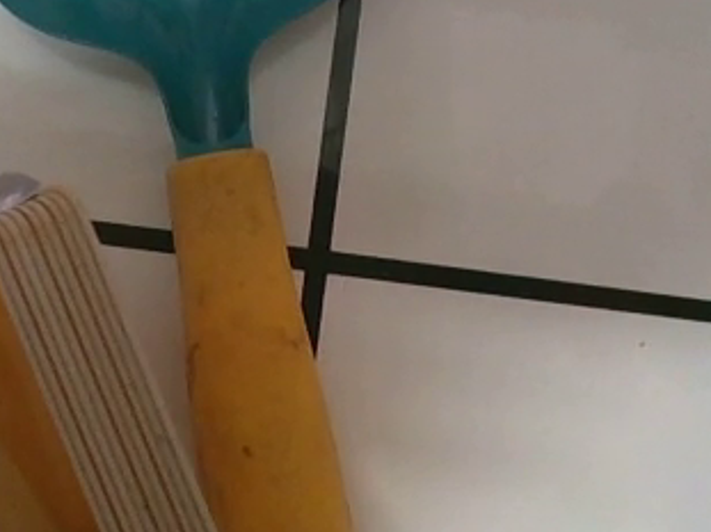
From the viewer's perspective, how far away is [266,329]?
140 mm

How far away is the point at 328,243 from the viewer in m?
0.158

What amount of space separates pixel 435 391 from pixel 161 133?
0.066 meters

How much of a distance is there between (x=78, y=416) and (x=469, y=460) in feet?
0.312

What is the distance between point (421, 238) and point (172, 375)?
4.9 cm

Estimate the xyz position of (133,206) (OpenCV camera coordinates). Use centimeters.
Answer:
(-3.8, -1.0, 15.3)

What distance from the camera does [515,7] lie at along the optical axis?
16.2cm

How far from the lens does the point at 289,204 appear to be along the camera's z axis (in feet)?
0.514

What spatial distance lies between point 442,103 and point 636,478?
7.5cm

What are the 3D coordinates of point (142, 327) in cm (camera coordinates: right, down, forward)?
(-3.7, 1.1, 15.3)

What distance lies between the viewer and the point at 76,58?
151 millimetres

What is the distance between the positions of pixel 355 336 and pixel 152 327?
0.116ft

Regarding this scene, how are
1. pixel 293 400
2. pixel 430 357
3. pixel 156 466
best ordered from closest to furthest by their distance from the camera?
pixel 156 466
pixel 293 400
pixel 430 357

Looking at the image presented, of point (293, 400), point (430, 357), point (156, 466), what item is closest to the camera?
point (156, 466)

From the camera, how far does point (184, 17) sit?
145mm

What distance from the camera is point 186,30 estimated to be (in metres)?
0.145

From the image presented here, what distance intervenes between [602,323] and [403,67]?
0.057 m

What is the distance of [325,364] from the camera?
159 mm

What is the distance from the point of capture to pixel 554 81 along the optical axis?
0.536ft

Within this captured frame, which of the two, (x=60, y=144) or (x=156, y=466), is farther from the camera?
(x=60, y=144)

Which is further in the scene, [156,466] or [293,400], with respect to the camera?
[293,400]

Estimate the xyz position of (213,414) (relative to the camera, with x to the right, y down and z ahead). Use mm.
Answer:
(-22, 23, 139)
